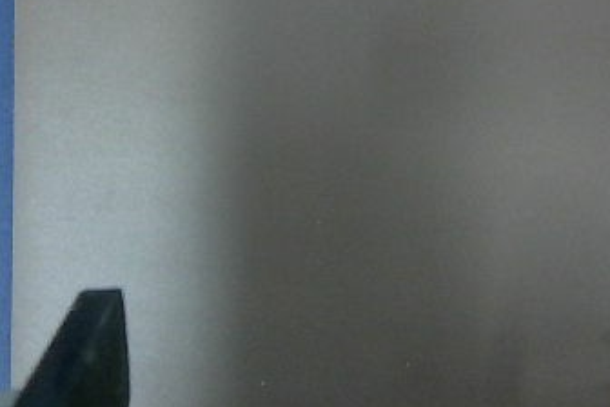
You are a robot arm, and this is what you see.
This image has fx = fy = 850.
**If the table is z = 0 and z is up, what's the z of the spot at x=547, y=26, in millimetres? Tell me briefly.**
Measured up from the table, the spot at x=547, y=26 is at 0 millimetres.

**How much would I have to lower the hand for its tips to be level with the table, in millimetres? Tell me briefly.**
The fingertips are 154 millimetres off the table.

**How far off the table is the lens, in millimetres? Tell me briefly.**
The camera is 308 millimetres above the table.

